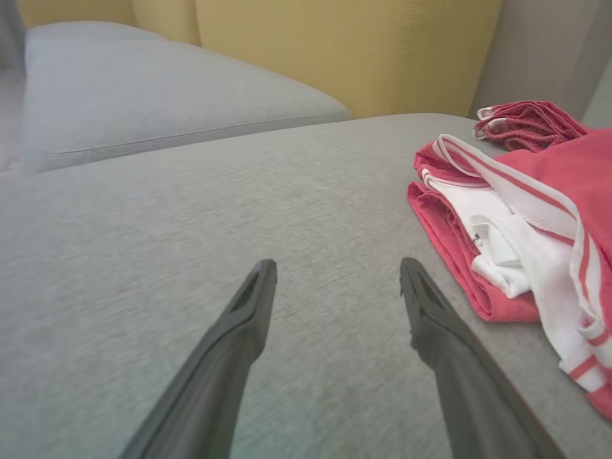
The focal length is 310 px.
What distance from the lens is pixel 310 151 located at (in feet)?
0.964

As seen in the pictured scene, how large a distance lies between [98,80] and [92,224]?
540 millimetres

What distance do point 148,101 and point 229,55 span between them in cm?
78.9

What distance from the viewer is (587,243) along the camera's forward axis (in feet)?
0.435

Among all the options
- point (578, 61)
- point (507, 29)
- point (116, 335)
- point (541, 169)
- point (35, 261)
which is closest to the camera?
point (116, 335)

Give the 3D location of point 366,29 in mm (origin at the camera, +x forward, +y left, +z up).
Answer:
(616, -120, 393)

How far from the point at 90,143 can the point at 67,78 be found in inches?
11.84

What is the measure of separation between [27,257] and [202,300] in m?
0.096

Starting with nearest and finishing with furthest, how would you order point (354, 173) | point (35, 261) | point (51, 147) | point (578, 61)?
point (35, 261), point (354, 173), point (51, 147), point (578, 61)

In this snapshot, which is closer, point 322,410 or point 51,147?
point 322,410

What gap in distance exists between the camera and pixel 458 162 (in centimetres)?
19.6

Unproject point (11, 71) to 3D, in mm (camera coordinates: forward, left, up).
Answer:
(2359, 2100, 1134)

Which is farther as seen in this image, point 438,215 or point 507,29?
point 507,29

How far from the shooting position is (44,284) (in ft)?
0.483

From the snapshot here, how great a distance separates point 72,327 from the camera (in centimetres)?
12.9

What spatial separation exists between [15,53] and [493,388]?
362.3cm

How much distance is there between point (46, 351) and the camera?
0.394 ft

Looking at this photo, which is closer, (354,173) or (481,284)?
(481,284)

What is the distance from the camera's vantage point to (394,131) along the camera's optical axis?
36.7cm

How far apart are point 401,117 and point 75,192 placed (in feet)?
1.307

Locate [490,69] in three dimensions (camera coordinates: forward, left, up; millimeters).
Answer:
(717, -442, 387)

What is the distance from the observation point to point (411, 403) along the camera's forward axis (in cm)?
10.9

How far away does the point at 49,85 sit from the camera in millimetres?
594
